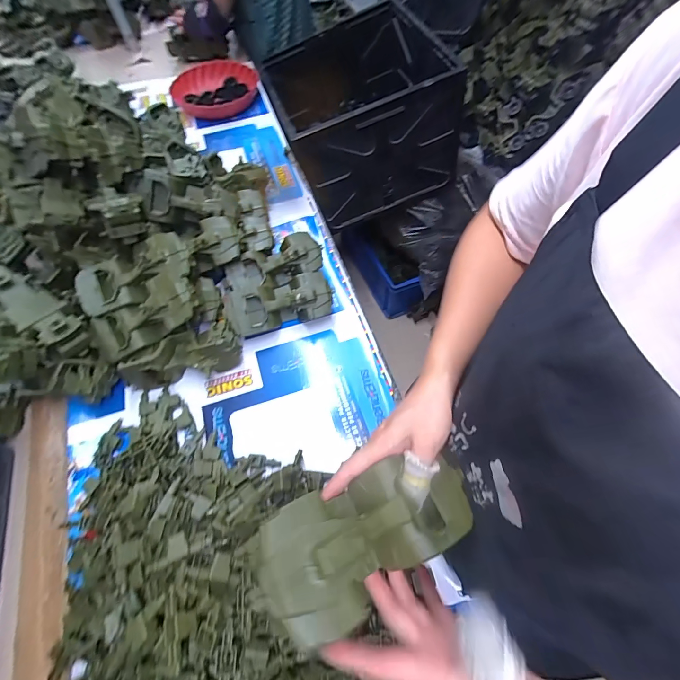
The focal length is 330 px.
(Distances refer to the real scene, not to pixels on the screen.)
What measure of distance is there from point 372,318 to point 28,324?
117.1 cm

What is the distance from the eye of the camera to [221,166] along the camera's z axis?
757mm

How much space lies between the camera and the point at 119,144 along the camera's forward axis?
486 mm

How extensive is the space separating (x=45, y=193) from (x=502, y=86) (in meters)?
1.238

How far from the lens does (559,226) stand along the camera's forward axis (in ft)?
0.719

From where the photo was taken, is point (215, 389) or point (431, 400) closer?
point (431, 400)

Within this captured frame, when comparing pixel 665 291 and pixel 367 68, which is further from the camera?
pixel 367 68

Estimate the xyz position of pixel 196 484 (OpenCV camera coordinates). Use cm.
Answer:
(-19.2, 19.4, 44.9)

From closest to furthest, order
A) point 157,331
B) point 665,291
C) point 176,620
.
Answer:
point 665,291, point 176,620, point 157,331

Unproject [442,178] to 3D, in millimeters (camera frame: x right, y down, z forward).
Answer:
(308, -485, 1004)

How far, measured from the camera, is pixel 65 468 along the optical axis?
1.656 feet

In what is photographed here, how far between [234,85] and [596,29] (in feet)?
3.238

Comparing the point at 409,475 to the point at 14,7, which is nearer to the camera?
the point at 409,475

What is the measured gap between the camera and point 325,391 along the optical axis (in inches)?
21.96

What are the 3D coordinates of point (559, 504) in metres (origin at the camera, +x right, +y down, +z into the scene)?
(0.120, 0.090, 0.183)

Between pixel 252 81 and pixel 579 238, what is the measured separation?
43.83 inches

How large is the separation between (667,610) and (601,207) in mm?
190

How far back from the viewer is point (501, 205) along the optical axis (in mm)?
327

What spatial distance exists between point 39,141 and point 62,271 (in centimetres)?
25.6

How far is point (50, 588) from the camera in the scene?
422 mm

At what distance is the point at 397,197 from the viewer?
101.0 cm

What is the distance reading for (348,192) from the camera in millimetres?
945

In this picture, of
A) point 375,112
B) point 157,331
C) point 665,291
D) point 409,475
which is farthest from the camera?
point 375,112
